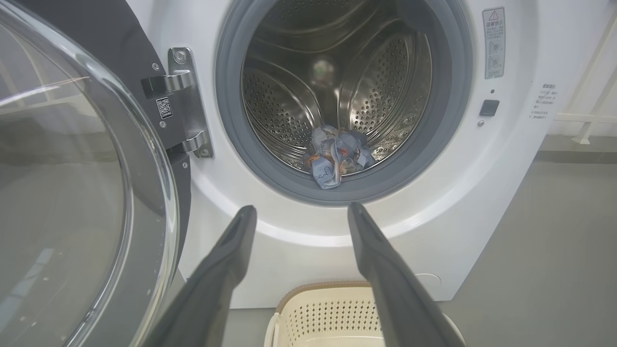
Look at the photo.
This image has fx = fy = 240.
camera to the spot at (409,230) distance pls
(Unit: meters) 0.405
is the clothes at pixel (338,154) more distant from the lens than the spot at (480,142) yes
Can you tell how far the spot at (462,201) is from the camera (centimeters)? 37.6
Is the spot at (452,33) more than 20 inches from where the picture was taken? no
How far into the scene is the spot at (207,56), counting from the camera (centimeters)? 27.7
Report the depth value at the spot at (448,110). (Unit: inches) 12.4
